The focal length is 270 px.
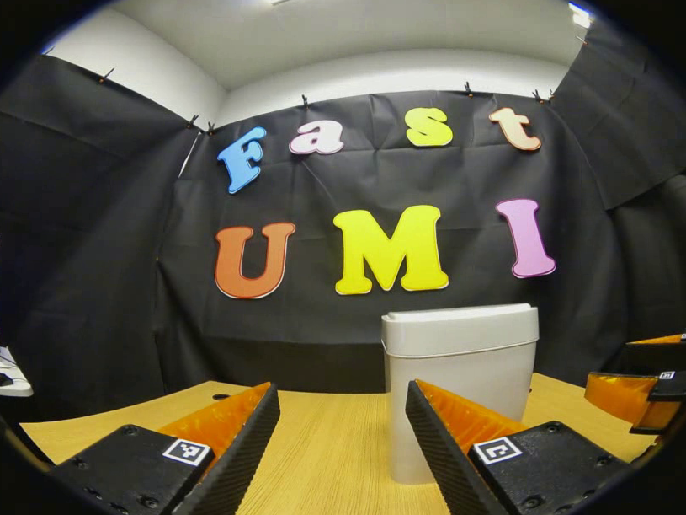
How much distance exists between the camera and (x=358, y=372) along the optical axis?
0.672 m

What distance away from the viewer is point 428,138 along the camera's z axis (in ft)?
3.003

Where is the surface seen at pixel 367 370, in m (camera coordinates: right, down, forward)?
(0.066, 0.347, 0.670)

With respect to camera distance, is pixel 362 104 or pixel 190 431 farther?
pixel 362 104

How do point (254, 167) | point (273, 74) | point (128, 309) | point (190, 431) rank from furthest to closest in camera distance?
point (273, 74) → point (254, 167) → point (128, 309) → point (190, 431)

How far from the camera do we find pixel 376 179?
2.931 ft

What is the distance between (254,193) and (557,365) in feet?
4.176

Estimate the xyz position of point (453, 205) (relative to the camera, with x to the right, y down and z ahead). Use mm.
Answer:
(358, -198, 813)

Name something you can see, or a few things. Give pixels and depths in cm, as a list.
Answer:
- desk [327,462]: 30.5 cm

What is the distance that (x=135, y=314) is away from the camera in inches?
26.98

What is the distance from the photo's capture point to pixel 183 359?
75.4 centimetres

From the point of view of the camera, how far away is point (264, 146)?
1.034m

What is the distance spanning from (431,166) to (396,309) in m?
0.581

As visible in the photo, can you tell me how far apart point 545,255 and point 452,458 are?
87.3 cm

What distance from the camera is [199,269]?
33.86 inches

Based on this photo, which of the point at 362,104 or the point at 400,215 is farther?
the point at 362,104

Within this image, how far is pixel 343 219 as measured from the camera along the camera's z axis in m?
0.862

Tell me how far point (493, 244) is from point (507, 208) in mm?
162
